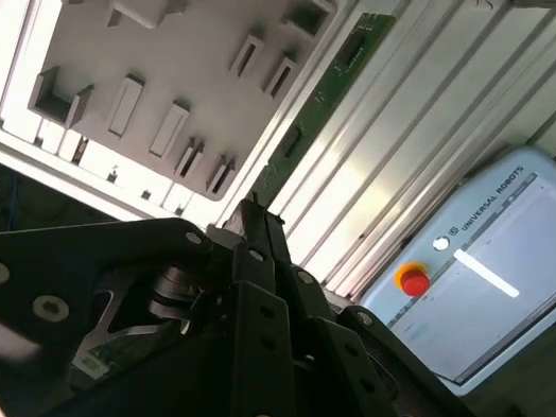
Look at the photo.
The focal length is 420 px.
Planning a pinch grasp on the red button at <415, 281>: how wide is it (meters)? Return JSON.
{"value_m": 0.029}
